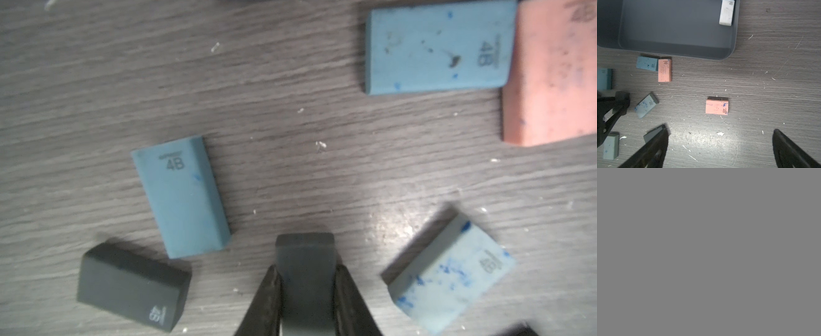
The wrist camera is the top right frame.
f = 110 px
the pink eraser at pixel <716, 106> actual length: 0.044 metres
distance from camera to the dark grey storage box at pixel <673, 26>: 0.232 metres
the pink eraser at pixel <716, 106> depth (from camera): 0.208 metres
